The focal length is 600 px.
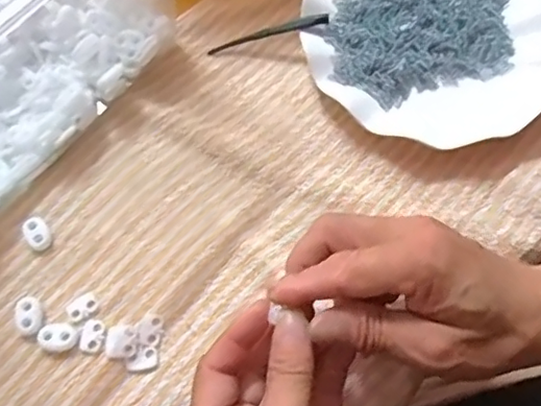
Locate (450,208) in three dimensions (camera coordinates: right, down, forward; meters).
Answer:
(0.117, 0.003, 0.383)

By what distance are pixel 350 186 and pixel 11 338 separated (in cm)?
22.8

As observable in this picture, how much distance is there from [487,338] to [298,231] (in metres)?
0.14

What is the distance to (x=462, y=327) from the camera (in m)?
0.27

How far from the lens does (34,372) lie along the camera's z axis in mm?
358

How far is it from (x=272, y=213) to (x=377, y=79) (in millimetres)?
119

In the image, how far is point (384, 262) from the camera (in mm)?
272

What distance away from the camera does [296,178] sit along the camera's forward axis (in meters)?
0.39

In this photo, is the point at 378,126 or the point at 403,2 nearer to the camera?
the point at 378,126

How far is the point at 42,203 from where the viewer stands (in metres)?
0.40

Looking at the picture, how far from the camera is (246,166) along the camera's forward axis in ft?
1.30

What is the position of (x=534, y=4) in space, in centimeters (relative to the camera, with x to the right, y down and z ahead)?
(19.2, -14.4, 42.5)

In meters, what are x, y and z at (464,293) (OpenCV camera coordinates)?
(0.087, 0.041, 0.265)

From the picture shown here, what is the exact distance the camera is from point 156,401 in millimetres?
344

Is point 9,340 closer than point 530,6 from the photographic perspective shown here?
Yes

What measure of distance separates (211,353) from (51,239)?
147 millimetres

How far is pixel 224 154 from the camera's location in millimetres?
400

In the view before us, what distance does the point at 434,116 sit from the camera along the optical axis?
400 millimetres

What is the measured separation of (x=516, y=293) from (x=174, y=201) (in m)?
0.22

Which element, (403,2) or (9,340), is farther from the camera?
(403,2)

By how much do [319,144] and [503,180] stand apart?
12.4cm
